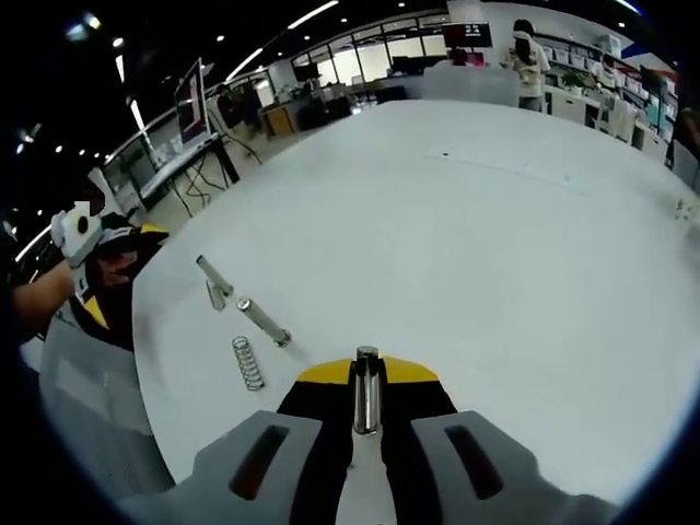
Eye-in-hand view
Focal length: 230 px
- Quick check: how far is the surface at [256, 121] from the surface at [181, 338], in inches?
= 200
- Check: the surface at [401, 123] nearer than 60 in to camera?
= Yes
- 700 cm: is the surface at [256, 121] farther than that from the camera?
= No
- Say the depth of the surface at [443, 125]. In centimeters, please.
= 50
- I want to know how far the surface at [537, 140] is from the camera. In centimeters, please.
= 36
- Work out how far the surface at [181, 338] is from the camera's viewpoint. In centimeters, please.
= 21
